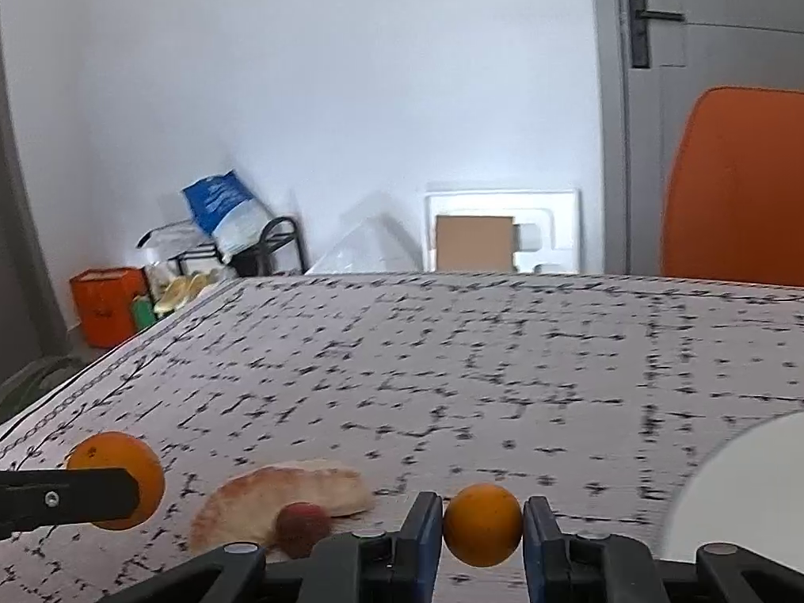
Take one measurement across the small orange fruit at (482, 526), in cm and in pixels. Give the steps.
True size ≈ 1.9 cm
Edge pixels: (482, 483), (482, 567)
Size in pixels = 567 − 483 = 84 px
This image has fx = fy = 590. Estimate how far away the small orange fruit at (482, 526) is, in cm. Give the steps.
Depth = focal length × true size / size in pixels = 590 × 1.9 / 84 = 13.3 cm
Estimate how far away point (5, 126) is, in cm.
177.1
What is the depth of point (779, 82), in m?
1.317
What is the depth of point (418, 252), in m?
1.841
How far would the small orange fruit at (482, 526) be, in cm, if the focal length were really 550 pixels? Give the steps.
Depth = focal length × true size / size in pixels = 550 × 1.9 / 84 = 12.4 cm
